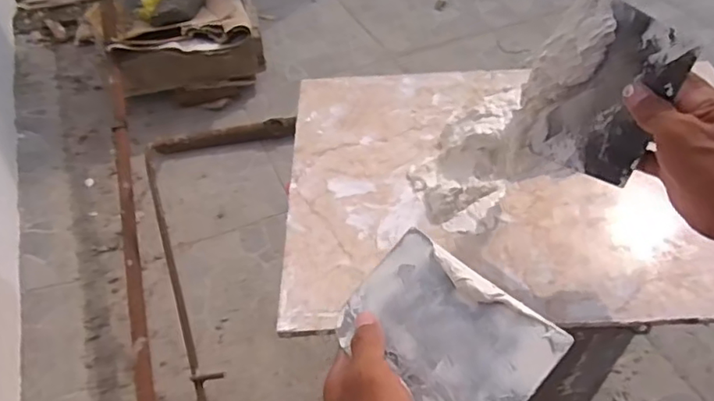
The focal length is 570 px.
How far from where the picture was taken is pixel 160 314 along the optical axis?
91.4 centimetres

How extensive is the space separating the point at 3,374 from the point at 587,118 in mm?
790

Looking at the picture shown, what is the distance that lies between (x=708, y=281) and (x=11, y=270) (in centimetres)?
95.1

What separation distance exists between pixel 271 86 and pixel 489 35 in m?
0.548

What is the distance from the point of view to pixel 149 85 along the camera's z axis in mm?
1242

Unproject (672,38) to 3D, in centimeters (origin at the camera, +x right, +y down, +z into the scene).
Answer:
(22.0, -11.3, 40.4)

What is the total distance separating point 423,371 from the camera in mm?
350

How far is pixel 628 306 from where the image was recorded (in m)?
0.474

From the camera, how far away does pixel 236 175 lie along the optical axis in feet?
3.654

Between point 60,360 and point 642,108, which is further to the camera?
point 60,360

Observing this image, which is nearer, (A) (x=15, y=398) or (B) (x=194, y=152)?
(A) (x=15, y=398)

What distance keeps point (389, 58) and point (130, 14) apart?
0.654 meters

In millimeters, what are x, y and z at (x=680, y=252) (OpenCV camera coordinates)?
(282, 45, 508)

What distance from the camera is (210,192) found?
1093mm

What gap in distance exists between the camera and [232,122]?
1222mm

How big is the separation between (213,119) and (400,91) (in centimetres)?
67.3

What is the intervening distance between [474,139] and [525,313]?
0.275 m

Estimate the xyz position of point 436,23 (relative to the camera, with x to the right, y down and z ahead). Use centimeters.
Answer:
(20.5, -45.8, 148.7)

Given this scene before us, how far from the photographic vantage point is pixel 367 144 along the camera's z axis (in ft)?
2.035

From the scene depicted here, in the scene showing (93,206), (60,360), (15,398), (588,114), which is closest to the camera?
(588,114)

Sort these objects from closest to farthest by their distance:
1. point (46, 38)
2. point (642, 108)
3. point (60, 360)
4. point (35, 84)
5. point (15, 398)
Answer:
1. point (642, 108)
2. point (15, 398)
3. point (60, 360)
4. point (35, 84)
5. point (46, 38)

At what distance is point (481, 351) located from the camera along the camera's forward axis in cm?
33.8

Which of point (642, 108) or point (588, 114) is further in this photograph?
point (588, 114)
